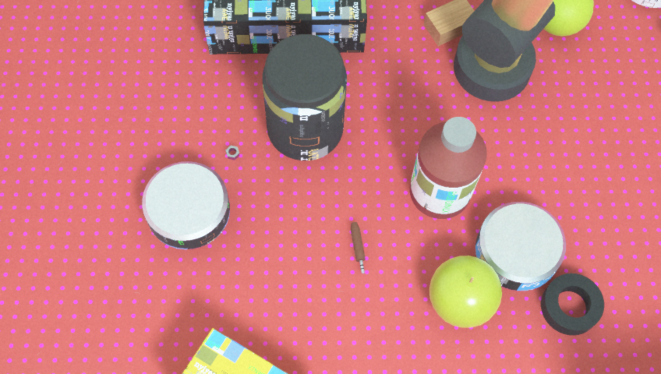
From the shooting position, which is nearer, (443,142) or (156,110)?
(443,142)

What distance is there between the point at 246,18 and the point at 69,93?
21.1 centimetres

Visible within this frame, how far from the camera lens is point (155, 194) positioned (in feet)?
3.010

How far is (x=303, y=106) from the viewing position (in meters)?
0.864

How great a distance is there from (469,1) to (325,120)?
27.3 centimetres

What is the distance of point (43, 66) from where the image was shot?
1.012 meters

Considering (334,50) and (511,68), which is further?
(511,68)

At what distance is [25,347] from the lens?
89.0 centimetres

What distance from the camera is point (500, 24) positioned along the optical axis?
2.932 ft

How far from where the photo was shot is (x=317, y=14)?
967mm

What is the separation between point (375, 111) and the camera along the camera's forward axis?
3.275 feet

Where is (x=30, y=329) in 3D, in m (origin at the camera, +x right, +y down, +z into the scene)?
(-0.291, 0.138, 0.897)

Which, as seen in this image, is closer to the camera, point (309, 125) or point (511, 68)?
point (309, 125)

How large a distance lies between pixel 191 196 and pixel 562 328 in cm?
38.4

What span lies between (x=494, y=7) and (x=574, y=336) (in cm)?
33.1

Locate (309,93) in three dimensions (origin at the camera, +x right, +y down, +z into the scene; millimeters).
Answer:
(-19, -87, 860)

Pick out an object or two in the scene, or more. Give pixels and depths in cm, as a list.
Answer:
- plug (358, 245): 92.7 cm
- jar (305, 97): 85.8 cm

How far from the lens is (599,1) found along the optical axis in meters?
1.060
